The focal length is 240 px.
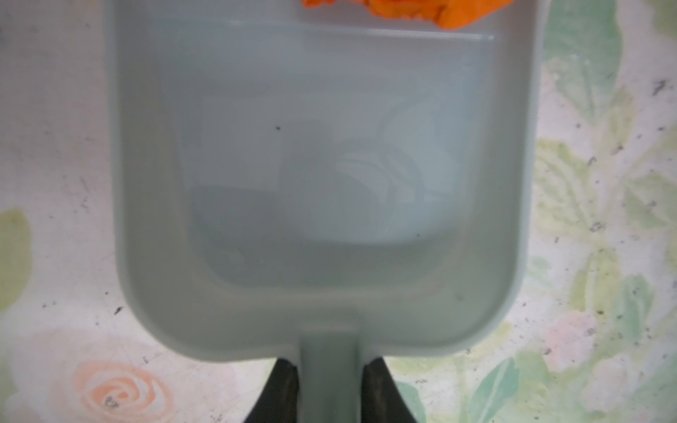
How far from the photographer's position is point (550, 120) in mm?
98

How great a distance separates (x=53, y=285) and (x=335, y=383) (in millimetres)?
124

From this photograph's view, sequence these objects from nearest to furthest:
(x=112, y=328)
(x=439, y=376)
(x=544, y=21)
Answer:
(x=544, y=21) < (x=112, y=328) < (x=439, y=376)

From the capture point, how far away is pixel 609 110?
0.098 meters

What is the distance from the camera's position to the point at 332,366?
0.240 ft

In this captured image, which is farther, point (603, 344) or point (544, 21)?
point (603, 344)

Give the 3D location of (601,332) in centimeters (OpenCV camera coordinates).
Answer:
(15.0, 6.7, 13.2)

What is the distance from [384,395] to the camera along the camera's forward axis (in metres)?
0.070

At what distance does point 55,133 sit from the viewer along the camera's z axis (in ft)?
0.281

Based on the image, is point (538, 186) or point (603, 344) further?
point (603, 344)

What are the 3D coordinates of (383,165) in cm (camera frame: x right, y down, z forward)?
(2.2, -1.5, 9.7)

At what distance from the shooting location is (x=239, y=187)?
95mm

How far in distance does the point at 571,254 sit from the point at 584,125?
57 mm

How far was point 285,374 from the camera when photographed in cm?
7.4

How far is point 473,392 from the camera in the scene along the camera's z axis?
5.41 inches

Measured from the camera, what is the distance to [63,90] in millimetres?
82

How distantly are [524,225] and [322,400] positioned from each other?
0.111 m

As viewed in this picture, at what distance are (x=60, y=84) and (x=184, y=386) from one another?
13.2 cm

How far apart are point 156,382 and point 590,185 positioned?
0.224m

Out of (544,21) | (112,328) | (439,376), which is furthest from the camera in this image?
(439,376)

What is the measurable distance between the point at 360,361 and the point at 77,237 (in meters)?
0.119

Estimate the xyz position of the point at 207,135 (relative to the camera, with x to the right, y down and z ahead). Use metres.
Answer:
(-0.046, -0.024, 0.089)
